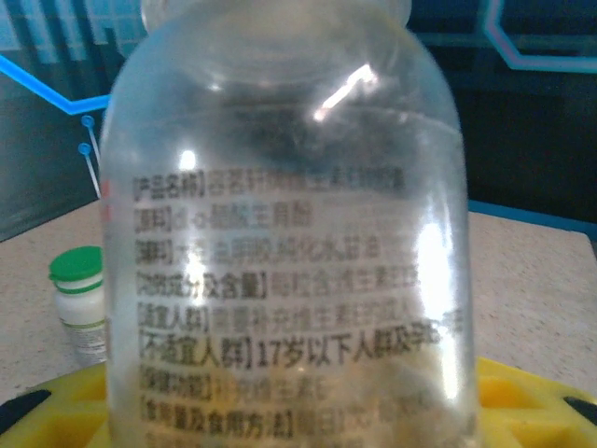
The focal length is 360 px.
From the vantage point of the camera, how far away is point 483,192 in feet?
1.96

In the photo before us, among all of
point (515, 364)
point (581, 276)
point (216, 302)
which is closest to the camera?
point (216, 302)

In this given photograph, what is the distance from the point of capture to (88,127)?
0.56 m

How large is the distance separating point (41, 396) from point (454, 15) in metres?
0.61

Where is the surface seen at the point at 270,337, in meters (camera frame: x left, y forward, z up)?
(0.003, 0.045, -0.014)

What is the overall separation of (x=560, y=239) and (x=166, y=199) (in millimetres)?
573

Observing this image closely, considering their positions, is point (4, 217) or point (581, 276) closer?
point (581, 276)

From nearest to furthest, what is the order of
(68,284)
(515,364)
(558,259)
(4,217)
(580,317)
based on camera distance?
(68,284) → (515,364) → (580,317) → (558,259) → (4,217)

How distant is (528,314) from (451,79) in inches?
14.14

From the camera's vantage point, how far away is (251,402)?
0.04 metres

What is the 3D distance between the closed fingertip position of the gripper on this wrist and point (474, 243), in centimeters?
44.9

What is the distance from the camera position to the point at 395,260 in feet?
0.16

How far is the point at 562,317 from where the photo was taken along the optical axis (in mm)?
357

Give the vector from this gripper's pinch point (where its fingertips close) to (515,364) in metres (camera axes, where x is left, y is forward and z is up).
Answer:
(-0.185, 0.216, -0.087)

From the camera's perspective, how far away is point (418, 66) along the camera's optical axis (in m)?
0.06

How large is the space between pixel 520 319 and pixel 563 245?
0.18 metres

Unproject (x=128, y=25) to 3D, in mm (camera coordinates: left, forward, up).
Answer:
(275, 581, 320)

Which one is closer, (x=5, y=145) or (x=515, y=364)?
(x=515, y=364)

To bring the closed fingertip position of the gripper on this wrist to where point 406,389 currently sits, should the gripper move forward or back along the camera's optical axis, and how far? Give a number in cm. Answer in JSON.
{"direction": "back", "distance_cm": 4.7}

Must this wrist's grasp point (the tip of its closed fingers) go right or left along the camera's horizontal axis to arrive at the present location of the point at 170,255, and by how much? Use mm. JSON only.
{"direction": "left", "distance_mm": 18}

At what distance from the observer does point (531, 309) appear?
368 millimetres

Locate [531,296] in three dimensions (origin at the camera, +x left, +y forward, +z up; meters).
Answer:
(-0.249, 0.385, -0.078)

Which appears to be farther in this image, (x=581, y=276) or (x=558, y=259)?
(x=558, y=259)

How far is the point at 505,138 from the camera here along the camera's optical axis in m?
0.55

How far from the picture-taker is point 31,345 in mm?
332

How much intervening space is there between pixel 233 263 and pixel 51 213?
61.2cm

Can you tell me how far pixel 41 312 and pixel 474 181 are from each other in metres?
0.62
